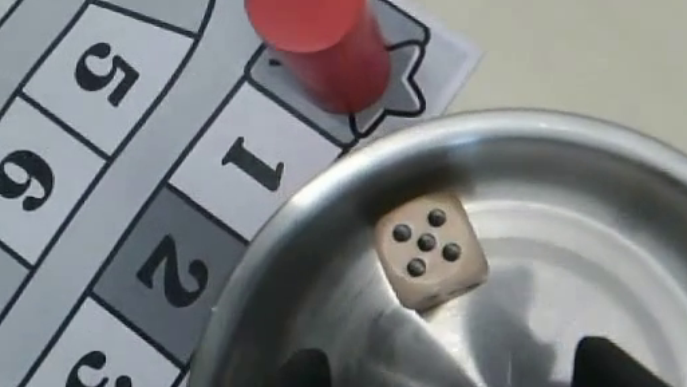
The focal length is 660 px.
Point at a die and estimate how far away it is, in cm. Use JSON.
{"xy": [427, 244], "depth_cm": 19.9}
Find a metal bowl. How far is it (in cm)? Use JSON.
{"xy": [611, 237], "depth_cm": 22.1}
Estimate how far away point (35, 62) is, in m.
0.246
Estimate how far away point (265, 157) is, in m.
0.235
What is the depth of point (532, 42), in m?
0.235
